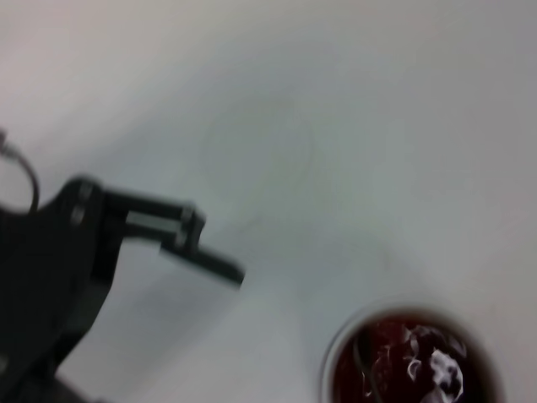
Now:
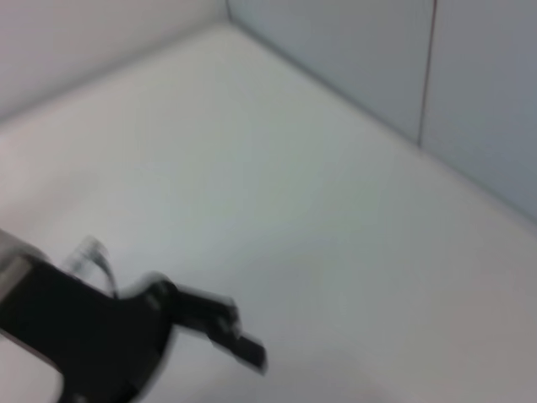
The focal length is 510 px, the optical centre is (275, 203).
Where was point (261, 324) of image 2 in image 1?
[245, 183]
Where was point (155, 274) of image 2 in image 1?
[111, 131]
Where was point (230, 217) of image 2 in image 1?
[192, 45]
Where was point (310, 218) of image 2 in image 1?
[294, 36]
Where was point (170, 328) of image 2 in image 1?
[107, 248]
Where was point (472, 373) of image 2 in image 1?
[500, 218]
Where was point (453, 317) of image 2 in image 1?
[479, 151]
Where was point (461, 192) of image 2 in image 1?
out of view
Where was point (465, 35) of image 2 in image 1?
out of view
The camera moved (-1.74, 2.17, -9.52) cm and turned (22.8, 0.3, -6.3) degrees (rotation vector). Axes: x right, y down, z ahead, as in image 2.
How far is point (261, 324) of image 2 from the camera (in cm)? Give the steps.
Same point in image 1: (245, 183)
Lens distortion: small
Corrected for the turn = (245, 183) rotated by (-22.8, -0.3, 6.3) degrees = (231, 390)
Shift in y = 390 − 324 = 66 px
Pixels from centre = 390 − 203 = 187 px
Depth = (focal length × move down − pixels from centre × move ahead) / shift = (510 × 2.17 − 187 × (-9.52)) / 66 = (1106.7 − (-1780.24)) / 66 = 2886.94 / 66 = 43.7 cm
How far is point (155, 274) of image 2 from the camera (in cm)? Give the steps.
Same point in image 1: (111, 131)
Lens distortion: small
Corrected for the turn = (111, 131) rotated by (-22.8, -0.3, 6.3) degrees = (103, 319)
Shift in x = 103 − 155 = -52 px
Pixels from centre = 103 − 275 = -172 px
Depth = (focal length × move right − pixels from centre × move ahead) / shift = (510 × (-1.74) − (-172) × (-9.52)) / (-52) = (-887.4 − 1637.44) / (-52) = -2524.84 / (-52) = 48.6 cm
